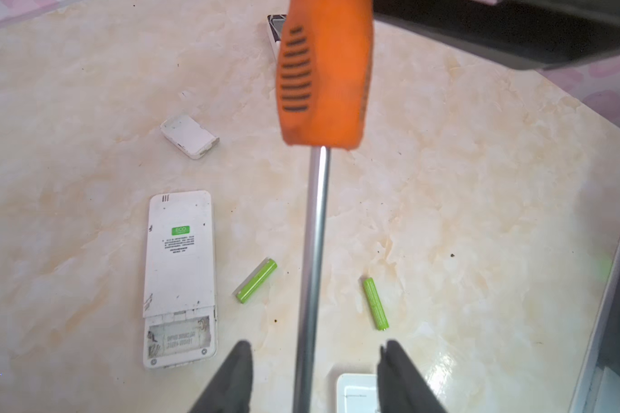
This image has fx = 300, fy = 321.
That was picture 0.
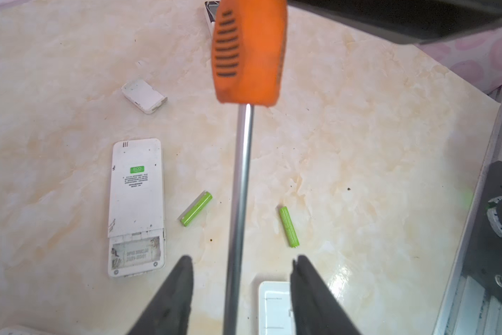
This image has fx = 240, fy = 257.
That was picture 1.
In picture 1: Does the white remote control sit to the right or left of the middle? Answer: left
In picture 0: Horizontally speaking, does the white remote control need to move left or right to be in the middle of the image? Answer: right
